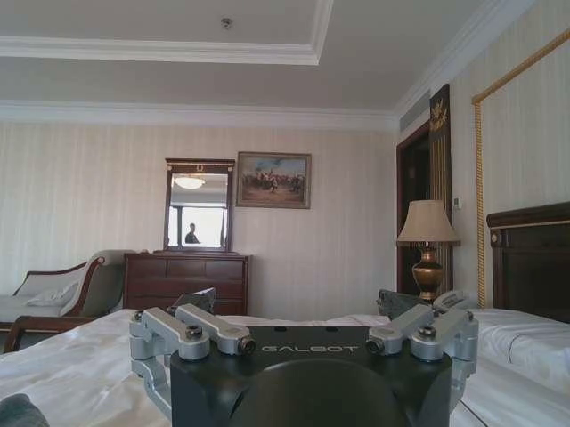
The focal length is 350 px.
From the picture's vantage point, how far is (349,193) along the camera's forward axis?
382.0cm

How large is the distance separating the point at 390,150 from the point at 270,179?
1372mm

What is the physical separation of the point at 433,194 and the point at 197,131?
8.255ft

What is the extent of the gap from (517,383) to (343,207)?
121.19 inches

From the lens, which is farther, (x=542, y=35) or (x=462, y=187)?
(x=462, y=187)

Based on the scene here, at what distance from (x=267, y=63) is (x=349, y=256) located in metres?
2.10

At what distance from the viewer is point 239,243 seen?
375.7 centimetres

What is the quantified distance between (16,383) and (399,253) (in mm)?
3388

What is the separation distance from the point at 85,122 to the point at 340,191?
293.2 centimetres

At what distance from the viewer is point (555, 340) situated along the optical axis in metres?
1.19

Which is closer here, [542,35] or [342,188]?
[542,35]

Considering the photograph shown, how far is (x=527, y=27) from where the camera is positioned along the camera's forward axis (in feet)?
6.09

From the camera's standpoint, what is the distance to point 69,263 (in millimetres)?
3693

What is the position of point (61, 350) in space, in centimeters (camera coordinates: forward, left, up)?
(112.5, 71.9, -44.1)

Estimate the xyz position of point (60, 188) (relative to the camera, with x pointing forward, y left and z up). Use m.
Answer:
(3.765, 2.411, 0.305)

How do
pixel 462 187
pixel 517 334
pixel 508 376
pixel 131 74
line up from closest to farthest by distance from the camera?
pixel 508 376
pixel 517 334
pixel 462 187
pixel 131 74

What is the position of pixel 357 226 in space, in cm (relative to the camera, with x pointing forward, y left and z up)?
(379.0, -82.8, -11.2)

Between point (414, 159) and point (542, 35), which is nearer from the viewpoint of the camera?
point (542, 35)

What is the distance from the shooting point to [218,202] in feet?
12.36

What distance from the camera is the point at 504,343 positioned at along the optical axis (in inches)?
51.41

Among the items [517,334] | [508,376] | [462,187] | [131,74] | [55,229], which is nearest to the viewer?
[508,376]

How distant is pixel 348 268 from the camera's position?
3.75 metres

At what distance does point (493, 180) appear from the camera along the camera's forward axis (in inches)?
82.47
